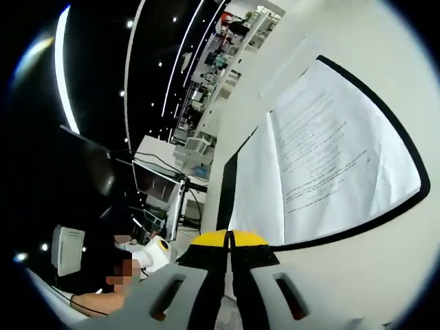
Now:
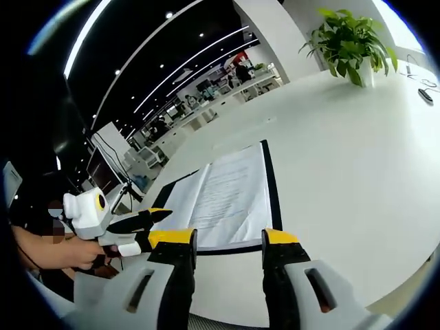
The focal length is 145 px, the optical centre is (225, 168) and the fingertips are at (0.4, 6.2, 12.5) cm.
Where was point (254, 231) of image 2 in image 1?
[402, 181]
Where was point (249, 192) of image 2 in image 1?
[356, 119]
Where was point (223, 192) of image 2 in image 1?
[316, 136]
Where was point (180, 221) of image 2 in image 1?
[267, 204]
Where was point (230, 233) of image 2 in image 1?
[365, 196]
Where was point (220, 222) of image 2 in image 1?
[337, 183]
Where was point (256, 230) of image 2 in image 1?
[403, 177]
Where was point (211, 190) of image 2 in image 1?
[295, 141]
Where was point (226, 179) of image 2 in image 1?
[307, 117]
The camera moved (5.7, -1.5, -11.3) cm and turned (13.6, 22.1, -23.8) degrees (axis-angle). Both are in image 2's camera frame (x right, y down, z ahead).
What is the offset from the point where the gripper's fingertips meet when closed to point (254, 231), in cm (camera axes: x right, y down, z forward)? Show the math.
Match in image 1: (402, 181)
Lens distortion: too large to triangulate
Depth ≈ 20.1 cm
Right of the camera ≈ 4.4 cm
Down from the camera ≈ 9.5 cm
From the fingertips = (right, down, depth) − fingertips = (4.4, 9.5, 20.1) − (0.4, 6.2, 12.5) = (4.0, 3.3, 7.6) cm
Is that point where the fingertips would close? no
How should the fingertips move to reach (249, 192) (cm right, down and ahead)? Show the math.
Match in image 1: (356, 119)
Lens distortion: too large to triangulate
Depth ≈ 27.7 cm
Right of the camera ≈ 4.6 cm
Down from the camera ≈ 4.8 cm
From the fingertips = (right, down, depth) − fingertips = (4.6, 4.8, 27.7) − (0.4, 6.2, 12.5) = (4.2, -1.4, 15.2) cm
Is that point where the fingertips would close? no
